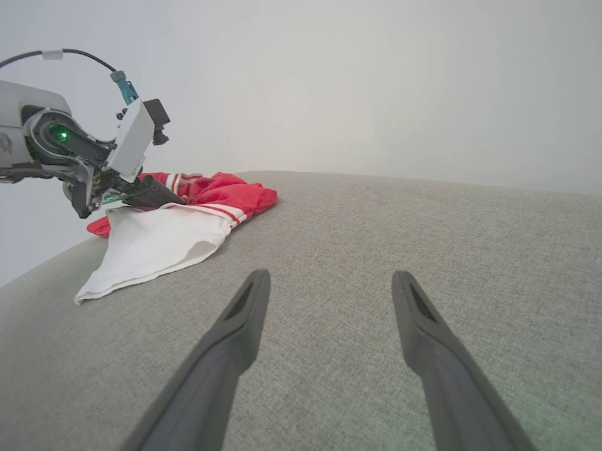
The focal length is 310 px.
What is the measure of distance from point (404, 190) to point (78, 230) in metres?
0.922

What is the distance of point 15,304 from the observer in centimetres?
34.8

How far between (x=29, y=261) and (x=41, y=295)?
634mm

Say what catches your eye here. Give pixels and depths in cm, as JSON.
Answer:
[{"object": "garment", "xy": [177, 232], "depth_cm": 30.5}]

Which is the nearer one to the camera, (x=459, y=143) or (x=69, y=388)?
(x=69, y=388)

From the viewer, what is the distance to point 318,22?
1.701ft

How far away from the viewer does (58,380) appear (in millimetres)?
202

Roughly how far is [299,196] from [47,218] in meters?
0.813

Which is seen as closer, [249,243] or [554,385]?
[554,385]

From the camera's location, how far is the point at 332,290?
182mm

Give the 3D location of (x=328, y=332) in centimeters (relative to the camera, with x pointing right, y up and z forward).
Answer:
(1.4, -5.5, 15.4)

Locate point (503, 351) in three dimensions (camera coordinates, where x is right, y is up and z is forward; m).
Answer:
(0.082, -0.051, 0.114)

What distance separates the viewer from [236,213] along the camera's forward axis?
0.310m

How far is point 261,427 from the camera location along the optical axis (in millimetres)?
124

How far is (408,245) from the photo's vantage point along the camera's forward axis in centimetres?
19.7

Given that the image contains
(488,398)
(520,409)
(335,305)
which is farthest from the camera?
(335,305)

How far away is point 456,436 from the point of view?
0.057m

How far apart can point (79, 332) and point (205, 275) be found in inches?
4.18
